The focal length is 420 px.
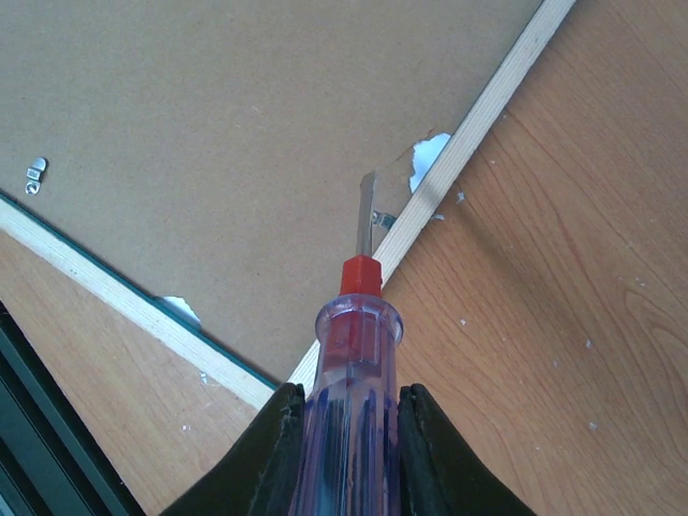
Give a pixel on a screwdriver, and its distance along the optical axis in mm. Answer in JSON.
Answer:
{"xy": [355, 324], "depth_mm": 107}

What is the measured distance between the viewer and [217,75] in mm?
256

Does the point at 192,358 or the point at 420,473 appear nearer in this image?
the point at 420,473

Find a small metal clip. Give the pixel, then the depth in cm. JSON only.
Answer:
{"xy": [34, 175], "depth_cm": 25.8}

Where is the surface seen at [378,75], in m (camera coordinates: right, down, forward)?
(0.021, -0.109, 0.253)

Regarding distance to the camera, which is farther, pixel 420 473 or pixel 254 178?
pixel 254 178

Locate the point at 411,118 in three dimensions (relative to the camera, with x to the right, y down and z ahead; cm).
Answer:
(4.0, -8.2, 25.2)

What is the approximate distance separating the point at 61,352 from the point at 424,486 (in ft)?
0.89

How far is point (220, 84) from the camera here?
10.06 inches

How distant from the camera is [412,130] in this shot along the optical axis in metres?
0.25

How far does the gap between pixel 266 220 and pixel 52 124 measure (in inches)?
5.84

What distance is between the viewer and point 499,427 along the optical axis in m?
0.25

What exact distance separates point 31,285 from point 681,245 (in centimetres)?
39.5

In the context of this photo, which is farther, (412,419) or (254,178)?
(254,178)

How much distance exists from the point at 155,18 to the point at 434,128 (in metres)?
0.19

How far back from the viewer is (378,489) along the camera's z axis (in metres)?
0.08

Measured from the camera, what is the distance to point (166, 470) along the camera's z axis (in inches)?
9.96

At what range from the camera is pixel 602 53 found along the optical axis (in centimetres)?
25.1

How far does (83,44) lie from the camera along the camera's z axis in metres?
0.26
